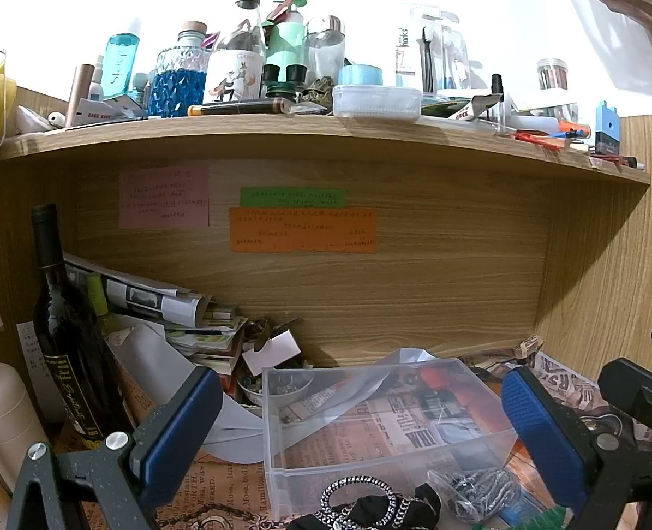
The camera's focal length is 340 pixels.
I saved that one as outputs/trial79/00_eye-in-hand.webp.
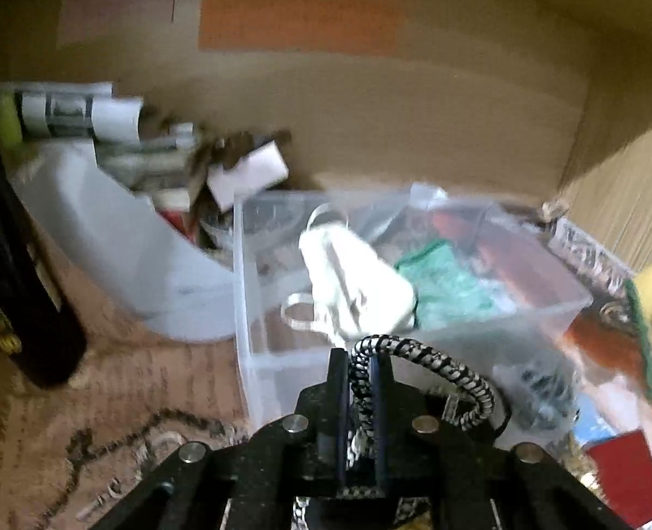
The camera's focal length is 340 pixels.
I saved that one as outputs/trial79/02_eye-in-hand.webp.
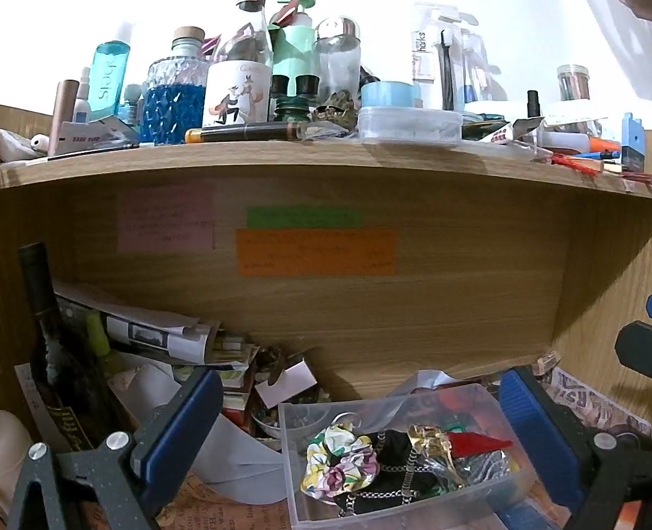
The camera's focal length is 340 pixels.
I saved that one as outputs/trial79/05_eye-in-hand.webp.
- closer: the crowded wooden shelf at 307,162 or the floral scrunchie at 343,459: the crowded wooden shelf
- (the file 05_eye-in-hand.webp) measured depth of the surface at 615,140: 291mm
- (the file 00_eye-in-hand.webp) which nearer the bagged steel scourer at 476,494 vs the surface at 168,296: the bagged steel scourer at 476,494
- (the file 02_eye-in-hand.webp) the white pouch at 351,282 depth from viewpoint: 249mm
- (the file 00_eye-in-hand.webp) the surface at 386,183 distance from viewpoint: 459mm
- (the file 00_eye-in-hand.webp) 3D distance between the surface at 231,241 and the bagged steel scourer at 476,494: 427mm
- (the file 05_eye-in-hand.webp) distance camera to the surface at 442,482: 257mm
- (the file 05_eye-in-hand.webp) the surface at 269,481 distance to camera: 314mm
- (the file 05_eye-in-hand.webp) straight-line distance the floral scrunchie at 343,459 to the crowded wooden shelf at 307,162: 243mm
